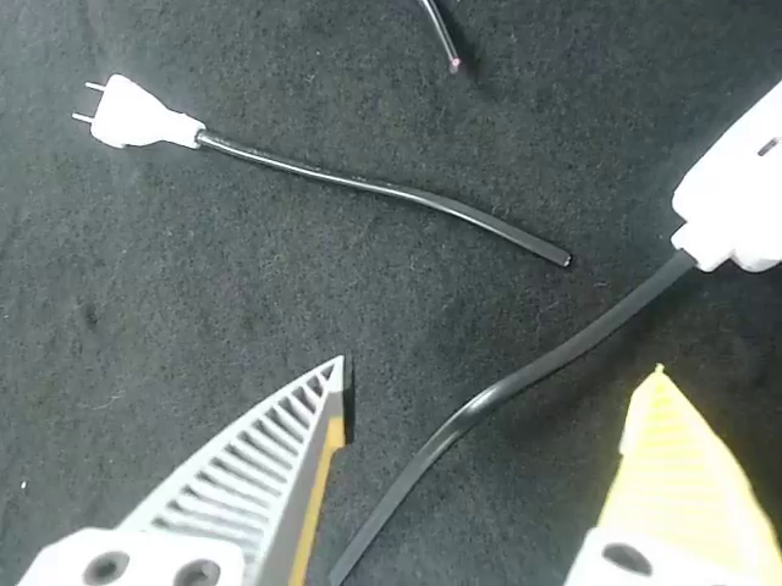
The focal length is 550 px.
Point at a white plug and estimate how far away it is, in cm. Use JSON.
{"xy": [131, 116], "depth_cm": 19.5}
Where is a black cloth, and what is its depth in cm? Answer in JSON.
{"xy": [177, 281], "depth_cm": 18.9}
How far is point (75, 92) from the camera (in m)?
0.22
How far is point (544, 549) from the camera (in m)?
0.14
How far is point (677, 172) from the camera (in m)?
0.15
